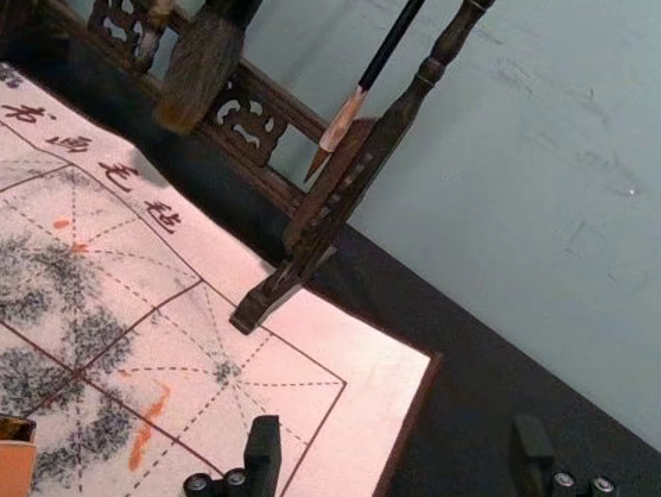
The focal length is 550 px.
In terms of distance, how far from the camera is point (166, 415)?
0.782ft

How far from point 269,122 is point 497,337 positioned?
247mm

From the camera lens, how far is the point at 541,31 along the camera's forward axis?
0.356 metres

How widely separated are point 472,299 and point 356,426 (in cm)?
18.7

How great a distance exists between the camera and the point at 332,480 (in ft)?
0.847

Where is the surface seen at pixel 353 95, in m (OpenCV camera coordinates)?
(0.012, -0.076, 0.273)

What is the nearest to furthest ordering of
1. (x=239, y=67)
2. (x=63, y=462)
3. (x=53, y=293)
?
(x=63, y=462)
(x=53, y=293)
(x=239, y=67)

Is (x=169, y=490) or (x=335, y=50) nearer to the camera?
(x=169, y=490)

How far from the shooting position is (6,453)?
5.17 inches

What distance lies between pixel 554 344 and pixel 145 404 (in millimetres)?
319

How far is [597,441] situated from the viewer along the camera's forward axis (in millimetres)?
394

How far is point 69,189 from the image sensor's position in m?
0.309

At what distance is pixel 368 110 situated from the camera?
41.5 centimetres

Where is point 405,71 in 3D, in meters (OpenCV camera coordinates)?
(0.055, -0.128, 0.398)

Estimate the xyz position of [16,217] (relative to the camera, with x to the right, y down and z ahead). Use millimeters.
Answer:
(-154, -15, 280)

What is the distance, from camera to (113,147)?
35.8 centimetres

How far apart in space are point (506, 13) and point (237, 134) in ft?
0.647

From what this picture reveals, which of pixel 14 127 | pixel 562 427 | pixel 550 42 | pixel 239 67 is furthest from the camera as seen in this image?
pixel 562 427

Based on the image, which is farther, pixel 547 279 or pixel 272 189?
pixel 547 279

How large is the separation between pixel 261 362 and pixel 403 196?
0.636 feet

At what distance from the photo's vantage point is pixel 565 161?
378 mm

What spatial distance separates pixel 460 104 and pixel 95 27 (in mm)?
242
